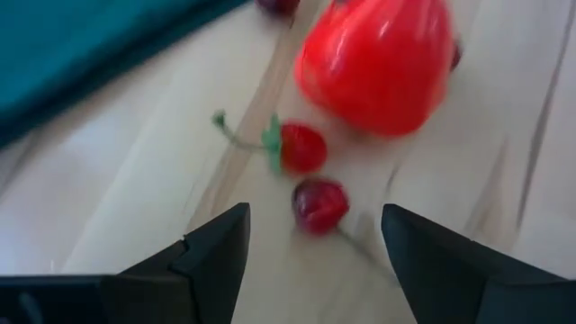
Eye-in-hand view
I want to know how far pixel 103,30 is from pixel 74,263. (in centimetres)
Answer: 11.7 cm
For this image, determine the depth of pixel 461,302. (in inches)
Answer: 2.5 in
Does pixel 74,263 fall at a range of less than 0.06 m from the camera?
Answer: no
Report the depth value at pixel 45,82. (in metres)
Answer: 0.143 m
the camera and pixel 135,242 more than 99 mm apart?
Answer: yes
